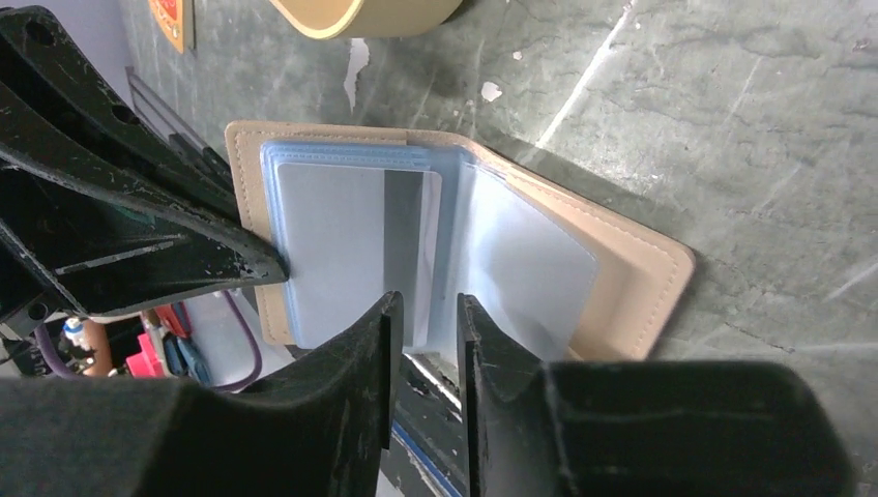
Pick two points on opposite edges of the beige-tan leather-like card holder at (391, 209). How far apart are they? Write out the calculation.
Real size ~ 14.2 cm
Opposite edges: (259, 235), (693, 261)
Apparent size = sqrt((693 - 259)**2 + (261 - 235)**2) = 435 px
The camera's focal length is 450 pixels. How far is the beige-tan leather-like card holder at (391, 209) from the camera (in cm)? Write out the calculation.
Depth = focal length * real size / apparent size = 450 * 14.2 / 435 = 14.7 cm
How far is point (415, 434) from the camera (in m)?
0.256
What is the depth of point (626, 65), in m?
0.114
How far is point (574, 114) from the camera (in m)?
0.129
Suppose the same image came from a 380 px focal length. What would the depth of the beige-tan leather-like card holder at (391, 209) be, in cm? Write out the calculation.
Depth = focal length * real size / apparent size = 380 * 14.2 / 435 = 12.4 cm
